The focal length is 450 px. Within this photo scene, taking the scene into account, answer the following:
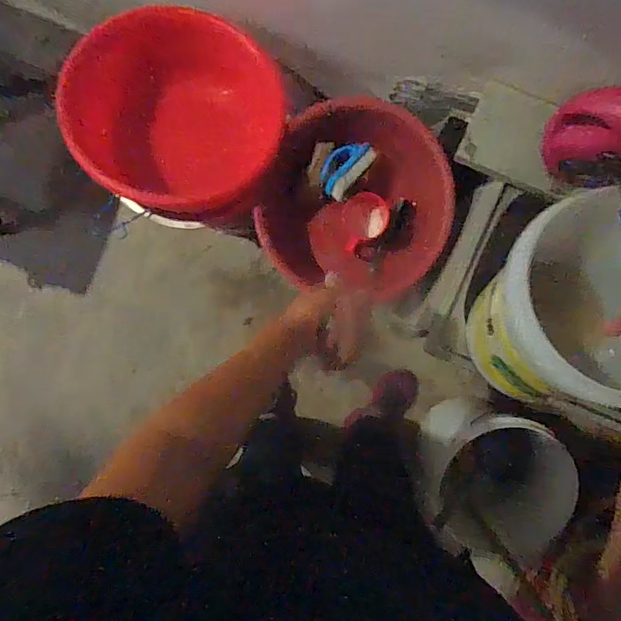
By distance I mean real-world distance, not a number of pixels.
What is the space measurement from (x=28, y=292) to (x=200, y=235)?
60.3 cm

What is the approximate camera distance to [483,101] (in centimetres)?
74.3

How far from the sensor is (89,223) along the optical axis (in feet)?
5.143

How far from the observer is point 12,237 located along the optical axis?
140.9cm

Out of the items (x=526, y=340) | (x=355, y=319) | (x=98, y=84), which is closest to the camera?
(x=526, y=340)

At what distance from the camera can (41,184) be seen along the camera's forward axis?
149.5 cm

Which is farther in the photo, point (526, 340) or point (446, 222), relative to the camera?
point (446, 222)

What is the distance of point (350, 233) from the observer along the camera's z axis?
3.055 ft

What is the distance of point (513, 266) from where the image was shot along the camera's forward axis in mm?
548

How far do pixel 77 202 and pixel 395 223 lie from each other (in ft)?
3.877

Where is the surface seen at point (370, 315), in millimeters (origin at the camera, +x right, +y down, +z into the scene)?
(131, 14, 971)

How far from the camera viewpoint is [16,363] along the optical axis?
141.4cm

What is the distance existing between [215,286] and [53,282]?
55.9 centimetres

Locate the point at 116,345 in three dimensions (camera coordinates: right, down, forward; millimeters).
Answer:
(-603, 116, 1410)

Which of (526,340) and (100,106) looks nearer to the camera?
(526,340)

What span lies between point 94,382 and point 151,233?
50.8 centimetres

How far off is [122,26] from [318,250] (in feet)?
1.662

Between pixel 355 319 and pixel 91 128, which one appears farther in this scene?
pixel 355 319

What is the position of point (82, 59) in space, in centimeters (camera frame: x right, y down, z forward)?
(-37.0, -40.5, 78.7)

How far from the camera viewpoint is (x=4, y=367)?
140.7cm

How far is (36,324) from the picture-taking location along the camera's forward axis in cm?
142.5

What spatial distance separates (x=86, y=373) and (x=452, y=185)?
3.980 ft

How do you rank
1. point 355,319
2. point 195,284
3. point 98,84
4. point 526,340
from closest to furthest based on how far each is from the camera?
point 526,340 → point 98,84 → point 355,319 → point 195,284
